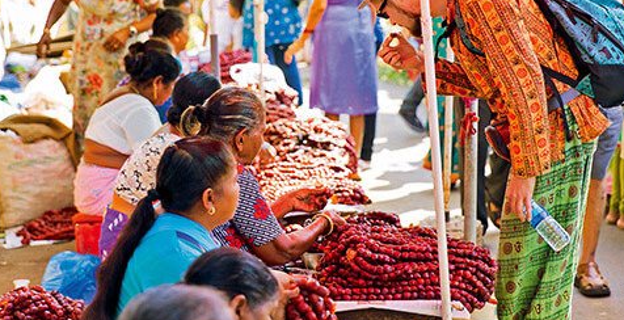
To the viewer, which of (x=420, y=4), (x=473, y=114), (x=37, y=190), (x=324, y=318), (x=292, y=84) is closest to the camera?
(x=324, y=318)

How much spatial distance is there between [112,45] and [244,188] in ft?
14.3

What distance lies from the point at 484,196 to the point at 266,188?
2351 millimetres

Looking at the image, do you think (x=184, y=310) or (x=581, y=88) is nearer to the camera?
(x=184, y=310)

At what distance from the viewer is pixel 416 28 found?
4.51 m

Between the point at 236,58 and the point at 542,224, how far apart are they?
5.43 m

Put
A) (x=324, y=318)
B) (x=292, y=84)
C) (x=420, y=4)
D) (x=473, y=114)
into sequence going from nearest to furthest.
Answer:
(x=324, y=318) < (x=420, y=4) < (x=473, y=114) < (x=292, y=84)

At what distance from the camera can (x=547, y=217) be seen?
166 inches

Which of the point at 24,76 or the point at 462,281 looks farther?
the point at 24,76

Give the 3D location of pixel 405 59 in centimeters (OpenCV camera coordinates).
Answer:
(37, -40, 478)

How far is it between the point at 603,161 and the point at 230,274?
3.81 m

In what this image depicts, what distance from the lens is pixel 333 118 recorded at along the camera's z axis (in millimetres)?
9981

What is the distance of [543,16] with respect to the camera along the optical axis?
4.11 metres

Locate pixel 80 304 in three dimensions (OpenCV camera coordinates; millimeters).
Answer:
(-924, 578, 4790)

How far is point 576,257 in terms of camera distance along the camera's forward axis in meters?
4.46

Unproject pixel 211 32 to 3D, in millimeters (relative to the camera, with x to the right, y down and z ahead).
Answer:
(-576, -734, 6854)

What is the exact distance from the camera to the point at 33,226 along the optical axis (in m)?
8.02

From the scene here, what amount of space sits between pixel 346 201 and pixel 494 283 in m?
1.54

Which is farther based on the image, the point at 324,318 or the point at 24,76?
the point at 24,76

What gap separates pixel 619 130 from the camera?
6284 mm

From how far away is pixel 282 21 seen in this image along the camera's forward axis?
410 inches

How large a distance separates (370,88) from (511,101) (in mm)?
5808

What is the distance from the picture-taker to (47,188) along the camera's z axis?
26.9ft
